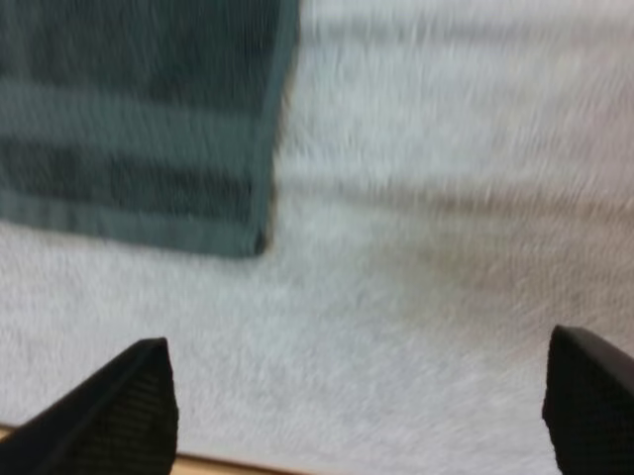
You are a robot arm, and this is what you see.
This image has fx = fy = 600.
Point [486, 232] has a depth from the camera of 243 mm.
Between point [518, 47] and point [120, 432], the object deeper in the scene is point [518, 47].
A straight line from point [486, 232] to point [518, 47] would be 72 mm long.
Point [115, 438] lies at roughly 83 mm from the camera.
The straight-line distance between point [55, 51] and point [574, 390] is 278 mm.
